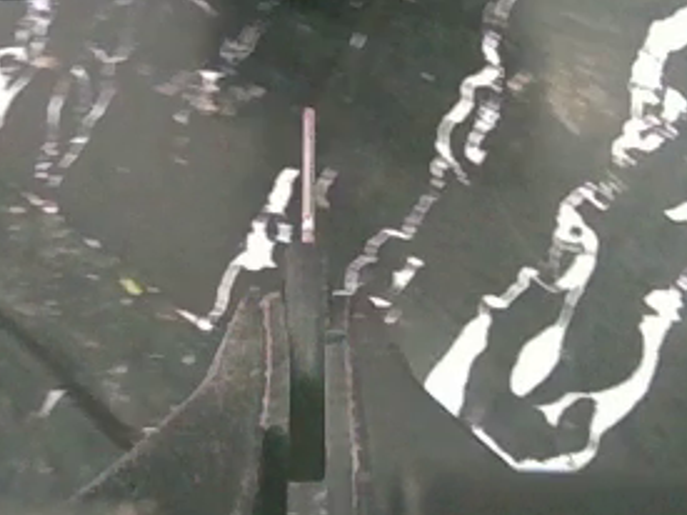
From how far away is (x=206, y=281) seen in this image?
0.27 metres

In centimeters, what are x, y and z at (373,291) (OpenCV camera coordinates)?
(0.6, 0.7, 24.0)

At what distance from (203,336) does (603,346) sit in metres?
0.10

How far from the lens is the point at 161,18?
0.999ft

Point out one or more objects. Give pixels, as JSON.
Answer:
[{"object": "key", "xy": [306, 161]}]

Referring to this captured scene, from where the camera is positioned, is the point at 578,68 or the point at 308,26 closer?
the point at 578,68

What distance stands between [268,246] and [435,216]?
4.6 centimetres

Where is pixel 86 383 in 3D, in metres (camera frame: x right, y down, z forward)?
(-0.069, 0.033, 0.290)

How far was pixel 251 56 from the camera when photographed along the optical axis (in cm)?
28.0

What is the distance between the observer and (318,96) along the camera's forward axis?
0.26m

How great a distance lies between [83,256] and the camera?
0.30 meters

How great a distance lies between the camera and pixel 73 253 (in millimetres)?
302

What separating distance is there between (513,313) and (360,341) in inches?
3.99

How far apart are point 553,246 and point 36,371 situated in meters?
0.16

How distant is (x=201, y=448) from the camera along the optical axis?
9.2cm

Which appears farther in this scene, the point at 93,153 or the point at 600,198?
the point at 93,153

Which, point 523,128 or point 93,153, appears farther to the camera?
point 93,153

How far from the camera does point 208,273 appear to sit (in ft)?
0.88
